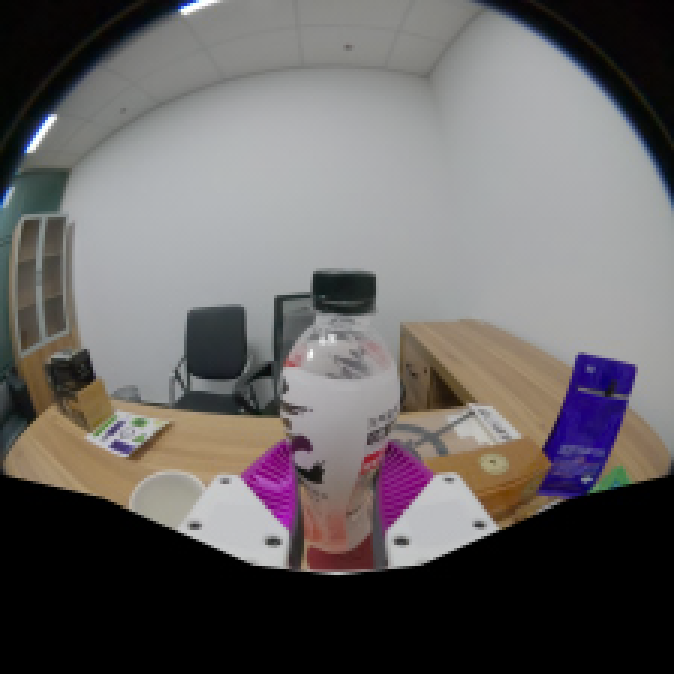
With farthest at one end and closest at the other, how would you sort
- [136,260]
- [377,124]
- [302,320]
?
[136,260] → [377,124] → [302,320]

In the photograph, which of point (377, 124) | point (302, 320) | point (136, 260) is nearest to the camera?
point (302, 320)

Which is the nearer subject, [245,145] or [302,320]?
[302,320]

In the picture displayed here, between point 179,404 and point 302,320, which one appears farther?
point 179,404

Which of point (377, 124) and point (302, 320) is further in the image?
point (377, 124)

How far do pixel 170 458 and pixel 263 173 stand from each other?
4.997 ft

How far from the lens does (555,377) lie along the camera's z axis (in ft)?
1.763

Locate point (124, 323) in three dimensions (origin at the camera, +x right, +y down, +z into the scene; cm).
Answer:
(-157.6, -9.4, 146.4)

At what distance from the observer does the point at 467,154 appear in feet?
3.461

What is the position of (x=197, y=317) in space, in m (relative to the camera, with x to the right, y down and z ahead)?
(-0.750, -0.100, 1.266)

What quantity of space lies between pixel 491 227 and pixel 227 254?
1.445m

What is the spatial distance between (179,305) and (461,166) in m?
1.930

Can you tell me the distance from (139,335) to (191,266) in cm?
67.2

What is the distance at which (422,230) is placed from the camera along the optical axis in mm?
1410

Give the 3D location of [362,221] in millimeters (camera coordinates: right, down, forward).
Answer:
(143, -652, 1392)

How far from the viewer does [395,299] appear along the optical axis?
1.506 meters

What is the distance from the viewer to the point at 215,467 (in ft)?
1.082

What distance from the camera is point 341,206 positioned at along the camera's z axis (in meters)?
1.368

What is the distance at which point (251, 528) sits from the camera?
64mm

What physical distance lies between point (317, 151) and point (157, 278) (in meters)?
1.289

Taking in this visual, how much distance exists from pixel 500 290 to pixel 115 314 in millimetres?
2473

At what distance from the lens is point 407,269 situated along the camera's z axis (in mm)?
1466

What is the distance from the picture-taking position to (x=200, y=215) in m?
1.334
